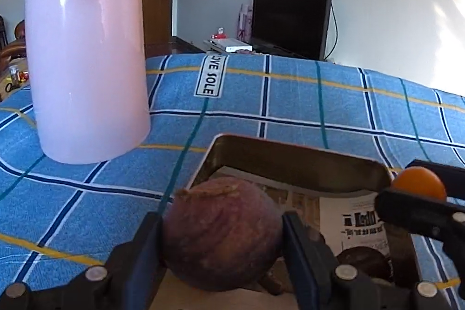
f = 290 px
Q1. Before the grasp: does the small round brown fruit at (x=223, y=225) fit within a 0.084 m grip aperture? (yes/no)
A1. Yes

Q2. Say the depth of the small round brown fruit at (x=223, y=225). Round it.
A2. ~0.09 m

